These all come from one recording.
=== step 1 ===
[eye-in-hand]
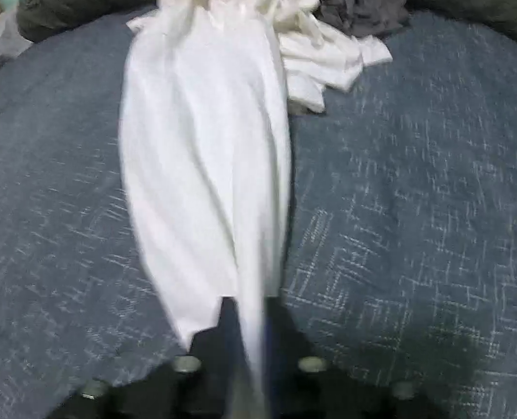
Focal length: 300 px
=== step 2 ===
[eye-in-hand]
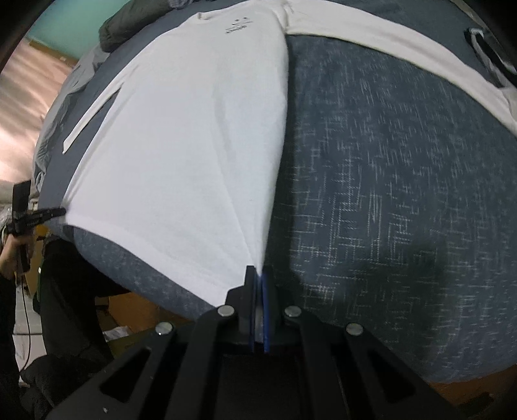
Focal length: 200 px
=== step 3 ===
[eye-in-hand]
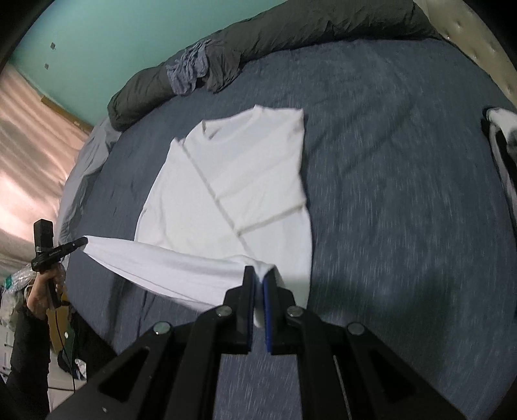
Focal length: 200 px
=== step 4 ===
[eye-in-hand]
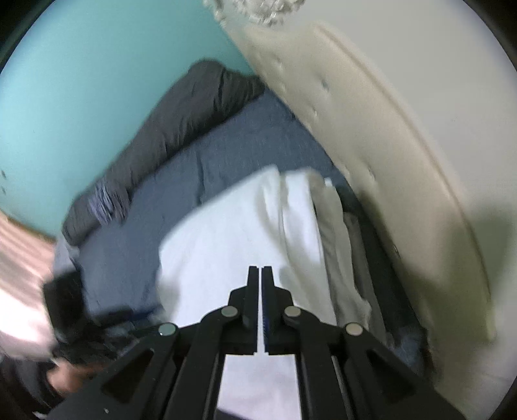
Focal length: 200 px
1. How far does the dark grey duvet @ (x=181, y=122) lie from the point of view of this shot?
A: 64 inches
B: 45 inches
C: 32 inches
C
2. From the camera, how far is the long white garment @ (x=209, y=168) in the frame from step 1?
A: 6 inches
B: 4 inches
A
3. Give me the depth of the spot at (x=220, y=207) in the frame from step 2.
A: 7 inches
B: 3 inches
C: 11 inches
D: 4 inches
A
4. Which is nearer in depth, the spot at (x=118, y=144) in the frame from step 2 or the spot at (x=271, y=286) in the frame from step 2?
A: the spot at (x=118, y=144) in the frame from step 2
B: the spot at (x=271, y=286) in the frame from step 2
B
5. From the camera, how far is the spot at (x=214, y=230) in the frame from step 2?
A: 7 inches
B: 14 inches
A
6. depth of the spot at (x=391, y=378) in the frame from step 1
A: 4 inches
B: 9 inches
A
